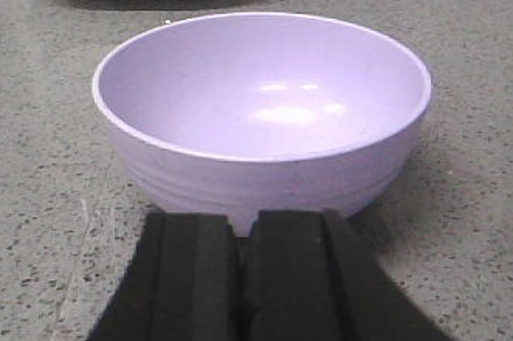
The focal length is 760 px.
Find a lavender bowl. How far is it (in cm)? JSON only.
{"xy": [239, 115], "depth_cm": 34.4}
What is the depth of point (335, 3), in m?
0.539
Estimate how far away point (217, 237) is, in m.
0.102
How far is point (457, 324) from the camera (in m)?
0.256
